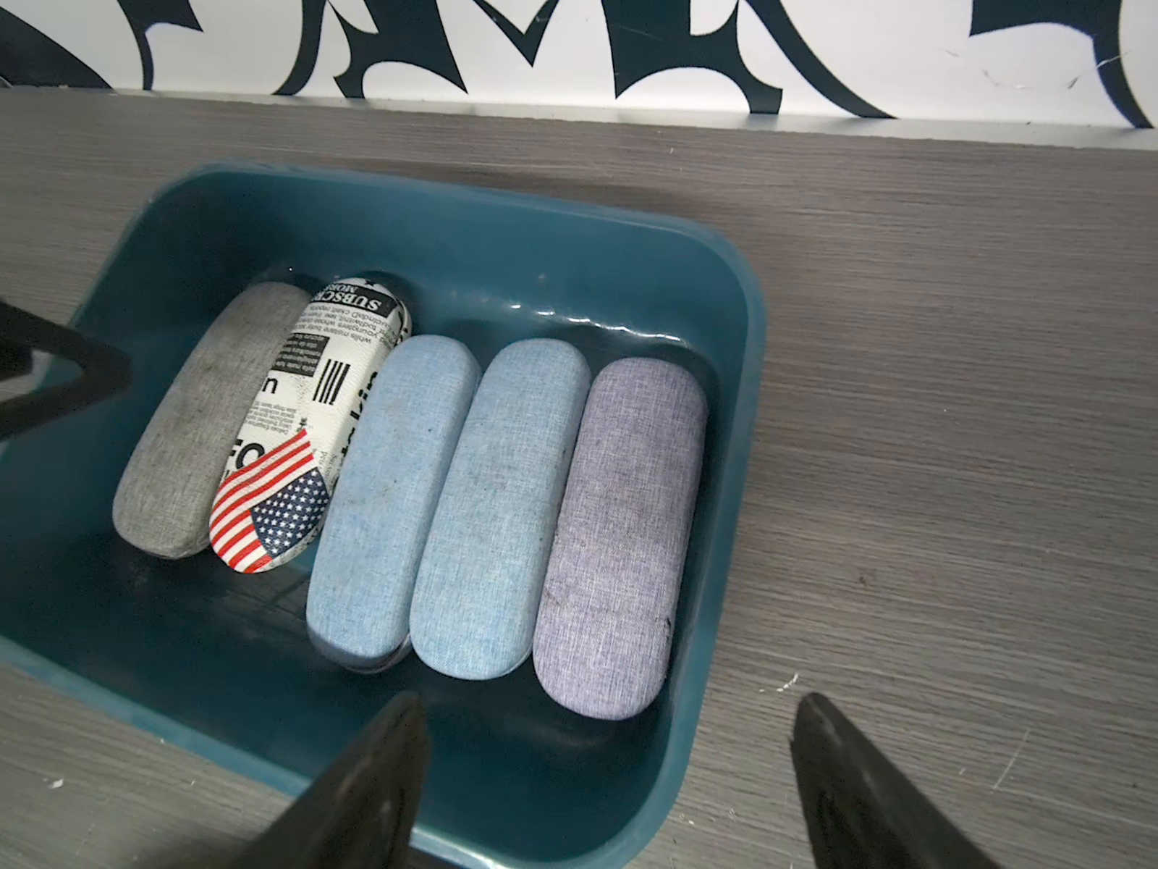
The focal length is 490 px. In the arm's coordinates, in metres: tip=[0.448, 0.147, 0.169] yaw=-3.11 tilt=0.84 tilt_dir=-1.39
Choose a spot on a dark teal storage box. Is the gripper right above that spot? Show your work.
Dark teal storage box: pixel (731, 317)
Going straight down, the gripper lands at: (664, 676)
Gap right in the picture ≈ 0.037 m
Gap up in the picture ≈ 0.142 m
Picture right, in the arm's axes = (cos(yaw), sin(yaw)) = (cos(-3.11), sin(-3.11)) = (-1.000, -0.032)
Picture up, in the arm's axes = (-sin(yaw), cos(yaw)) = (0.032, -1.000)
Move = gap right × picture right + gap up × picture up = 0.037 × (-1.000, -0.032) + 0.142 × (0.032, -1.000) = (-0.032, -0.143) m
Target = tip + move = (0.448, 0.147) + (-0.032, -0.143) = (0.416, 0.004) m
Length of the move = √((-0.032)² + (-0.143)²) = 0.147 m
Lined up (within 0.02 m)? 0.147 ≥ 0.02, so no
